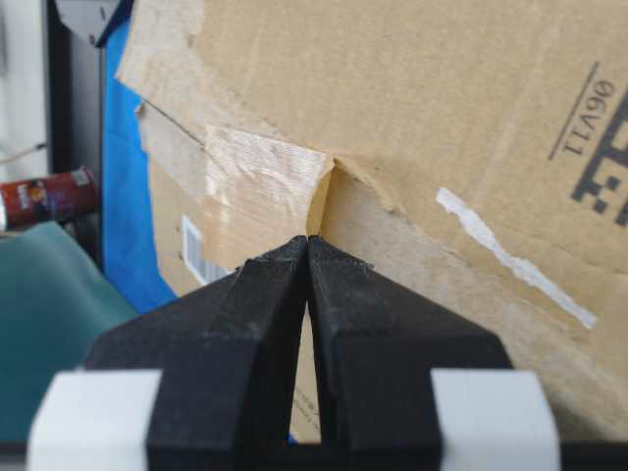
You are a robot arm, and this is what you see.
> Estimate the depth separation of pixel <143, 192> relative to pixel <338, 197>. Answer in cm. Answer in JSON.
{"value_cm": 35.8}
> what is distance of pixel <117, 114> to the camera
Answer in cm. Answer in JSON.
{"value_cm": 54.6}
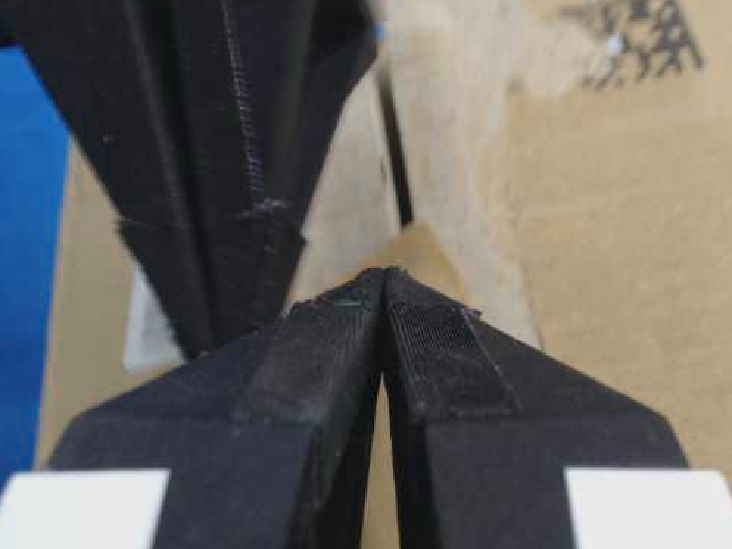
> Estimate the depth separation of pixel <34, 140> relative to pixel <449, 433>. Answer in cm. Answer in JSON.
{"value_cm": 36.9}
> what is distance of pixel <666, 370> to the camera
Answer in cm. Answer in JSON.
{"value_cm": 18.2}
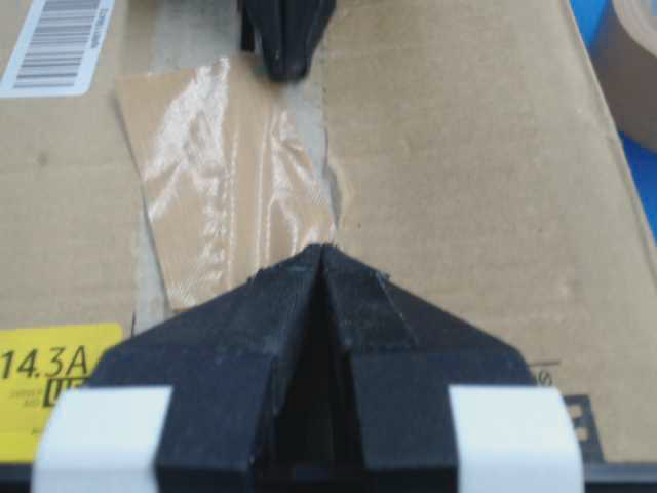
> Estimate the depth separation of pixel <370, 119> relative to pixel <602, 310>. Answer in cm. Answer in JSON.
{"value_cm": 3.1}
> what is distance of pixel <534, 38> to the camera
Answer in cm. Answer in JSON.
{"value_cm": 17.8}
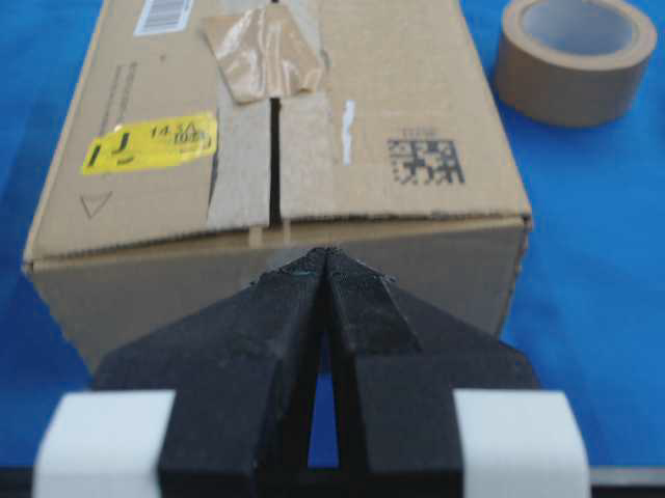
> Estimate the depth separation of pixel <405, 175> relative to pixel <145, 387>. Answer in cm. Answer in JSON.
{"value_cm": 19.6}
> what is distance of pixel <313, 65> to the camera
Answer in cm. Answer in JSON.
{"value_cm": 31.6}
